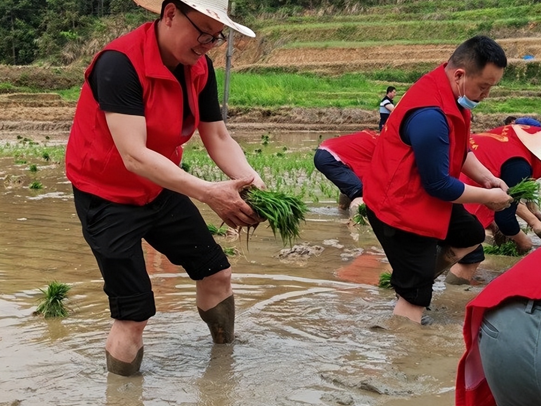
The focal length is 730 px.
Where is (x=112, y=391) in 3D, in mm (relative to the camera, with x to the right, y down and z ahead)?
(-713, 850, 3307)

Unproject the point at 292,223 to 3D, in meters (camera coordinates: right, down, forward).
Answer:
(0.12, 0.11, 3.77)

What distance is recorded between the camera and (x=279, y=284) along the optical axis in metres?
5.19

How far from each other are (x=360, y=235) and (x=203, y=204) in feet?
6.59

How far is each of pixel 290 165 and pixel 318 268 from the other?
5218 millimetres

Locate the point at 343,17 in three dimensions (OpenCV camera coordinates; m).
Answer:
(3.67, -9.36, 36.90)

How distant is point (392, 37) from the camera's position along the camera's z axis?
3347 centimetres

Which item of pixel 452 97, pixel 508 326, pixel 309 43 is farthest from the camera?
pixel 309 43

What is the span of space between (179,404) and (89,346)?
0.93 m

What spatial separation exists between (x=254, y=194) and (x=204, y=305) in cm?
69

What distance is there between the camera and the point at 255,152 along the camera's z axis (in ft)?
45.8

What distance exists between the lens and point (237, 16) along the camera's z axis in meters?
36.0

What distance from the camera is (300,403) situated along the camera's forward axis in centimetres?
318

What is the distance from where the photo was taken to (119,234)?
10.7ft

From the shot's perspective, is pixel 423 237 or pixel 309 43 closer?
pixel 423 237

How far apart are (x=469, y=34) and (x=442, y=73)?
28477 millimetres

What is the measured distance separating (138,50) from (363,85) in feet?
78.8

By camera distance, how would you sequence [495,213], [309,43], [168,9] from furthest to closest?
[309,43] → [495,213] → [168,9]

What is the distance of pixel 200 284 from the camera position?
3768 millimetres

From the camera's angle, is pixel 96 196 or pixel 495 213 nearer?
pixel 96 196

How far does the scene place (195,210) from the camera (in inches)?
143

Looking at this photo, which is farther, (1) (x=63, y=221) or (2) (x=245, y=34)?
(1) (x=63, y=221)

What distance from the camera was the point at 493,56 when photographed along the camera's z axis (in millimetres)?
3853
